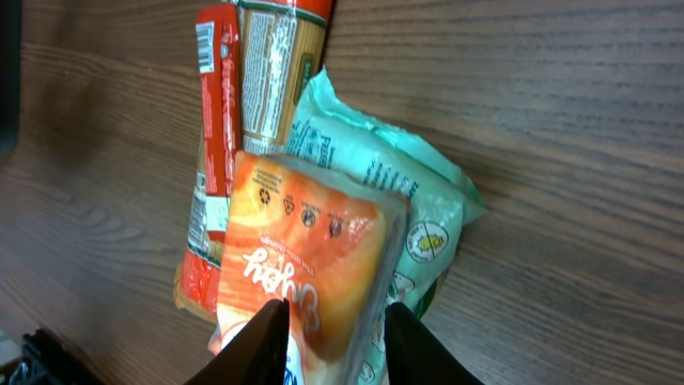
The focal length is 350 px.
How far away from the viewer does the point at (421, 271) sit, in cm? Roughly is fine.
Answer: Roughly 11 centimeters
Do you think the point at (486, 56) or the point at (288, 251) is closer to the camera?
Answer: The point at (288, 251)
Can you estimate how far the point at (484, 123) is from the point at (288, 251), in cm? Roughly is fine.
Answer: Roughly 15 centimeters
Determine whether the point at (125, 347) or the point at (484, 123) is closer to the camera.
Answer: The point at (484, 123)
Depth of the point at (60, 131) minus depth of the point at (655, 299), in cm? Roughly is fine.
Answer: Roughly 24 centimeters
